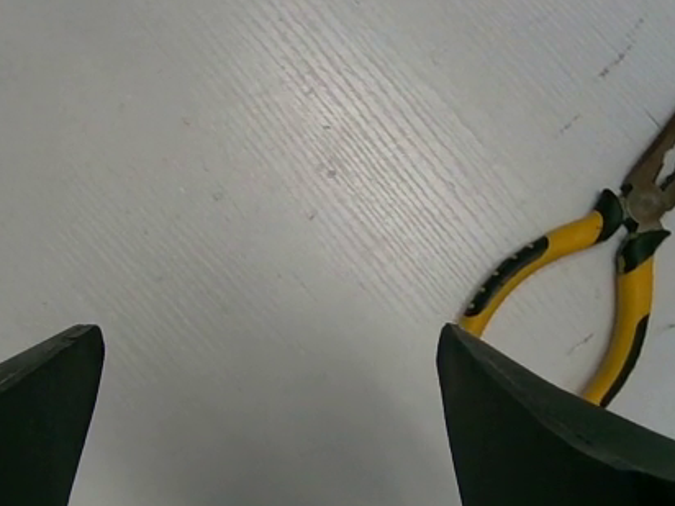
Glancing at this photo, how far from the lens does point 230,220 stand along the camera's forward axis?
310 mm

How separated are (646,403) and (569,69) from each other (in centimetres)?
16.1

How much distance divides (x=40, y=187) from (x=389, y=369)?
19.4 centimetres

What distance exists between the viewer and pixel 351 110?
0.31m

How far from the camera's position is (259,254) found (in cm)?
31.0

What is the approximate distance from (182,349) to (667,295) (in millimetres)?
232

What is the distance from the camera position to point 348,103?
12.26 inches

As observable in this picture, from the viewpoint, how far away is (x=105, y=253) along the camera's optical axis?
1.019 feet

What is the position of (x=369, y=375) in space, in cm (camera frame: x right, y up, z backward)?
(1.5, -5.9, -30.8)

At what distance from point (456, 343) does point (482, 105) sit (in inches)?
7.77

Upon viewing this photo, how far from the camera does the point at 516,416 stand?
0.10m

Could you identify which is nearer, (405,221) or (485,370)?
(485,370)

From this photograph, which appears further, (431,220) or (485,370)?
(431,220)

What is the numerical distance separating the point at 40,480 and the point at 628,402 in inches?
10.81

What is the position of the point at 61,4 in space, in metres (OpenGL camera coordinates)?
(-0.138, 0.124, -0.314)

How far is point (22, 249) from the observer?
0.31 m

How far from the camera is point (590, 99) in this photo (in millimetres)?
311

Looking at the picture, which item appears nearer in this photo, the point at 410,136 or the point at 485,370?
the point at 485,370

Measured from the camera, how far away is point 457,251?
309mm

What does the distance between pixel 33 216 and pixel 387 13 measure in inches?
7.88

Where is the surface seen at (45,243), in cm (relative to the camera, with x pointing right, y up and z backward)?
(-14.6, 0.5, -31.1)
